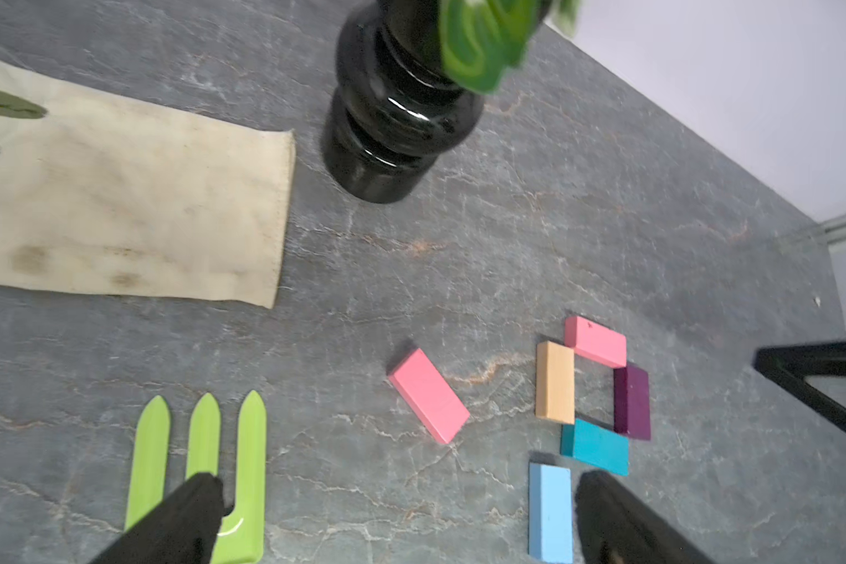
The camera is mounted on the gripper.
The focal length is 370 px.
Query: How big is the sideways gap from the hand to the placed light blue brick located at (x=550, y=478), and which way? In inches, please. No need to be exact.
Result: Right: 5 inches
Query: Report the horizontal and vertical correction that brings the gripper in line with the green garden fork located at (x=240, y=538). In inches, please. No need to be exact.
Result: Left: 3 inches, down: 5 inches
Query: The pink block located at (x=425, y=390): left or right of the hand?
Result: Right
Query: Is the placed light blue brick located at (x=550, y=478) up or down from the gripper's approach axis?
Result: Down
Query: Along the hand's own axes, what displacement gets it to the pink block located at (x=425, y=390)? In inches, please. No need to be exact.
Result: Right: 1 inch, down: 4 inches, forward: 6 inches
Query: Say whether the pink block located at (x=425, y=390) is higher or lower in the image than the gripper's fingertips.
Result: Higher
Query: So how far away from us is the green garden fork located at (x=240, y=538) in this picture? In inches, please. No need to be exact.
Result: ~8 inches
